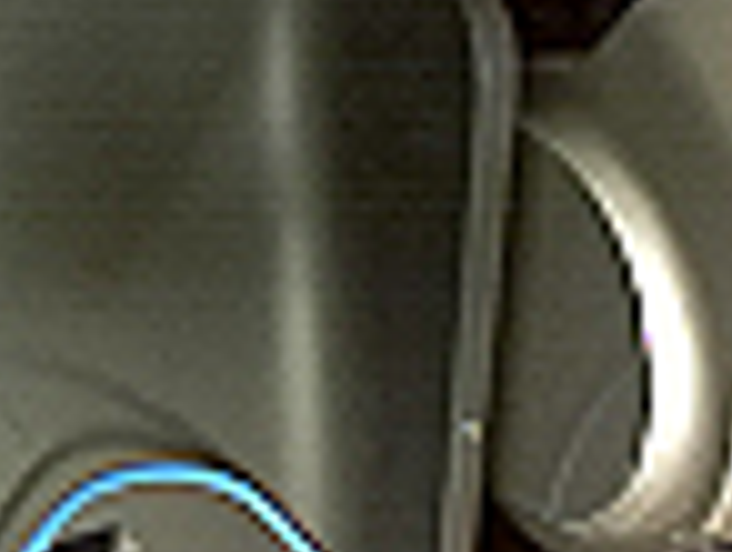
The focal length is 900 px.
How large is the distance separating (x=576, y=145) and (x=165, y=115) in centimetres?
9.5

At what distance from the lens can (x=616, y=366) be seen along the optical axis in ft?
0.673

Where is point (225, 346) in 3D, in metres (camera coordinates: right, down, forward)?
(-0.037, 0.018, 0.235)

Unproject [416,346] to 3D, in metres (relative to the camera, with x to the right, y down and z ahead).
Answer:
(0.012, 0.018, 0.234)

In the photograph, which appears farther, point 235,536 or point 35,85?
point 235,536

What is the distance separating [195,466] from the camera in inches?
9.47

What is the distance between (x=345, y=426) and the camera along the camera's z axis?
24.8cm

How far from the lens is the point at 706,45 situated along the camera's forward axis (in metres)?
0.191

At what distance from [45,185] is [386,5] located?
0.295 ft

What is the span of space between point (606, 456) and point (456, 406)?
3.9 centimetres

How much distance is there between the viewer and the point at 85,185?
0.678ft

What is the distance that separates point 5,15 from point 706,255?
157mm

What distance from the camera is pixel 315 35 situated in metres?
0.217

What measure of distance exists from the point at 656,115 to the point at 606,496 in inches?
3.37

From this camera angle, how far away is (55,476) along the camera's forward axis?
221mm

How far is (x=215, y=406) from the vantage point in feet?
0.784

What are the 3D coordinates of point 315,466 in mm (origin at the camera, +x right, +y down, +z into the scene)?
(-15, 52, 252)

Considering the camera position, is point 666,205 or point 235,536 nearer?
point 666,205

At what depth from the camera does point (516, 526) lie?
0.831 feet

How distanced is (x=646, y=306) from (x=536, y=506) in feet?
0.209
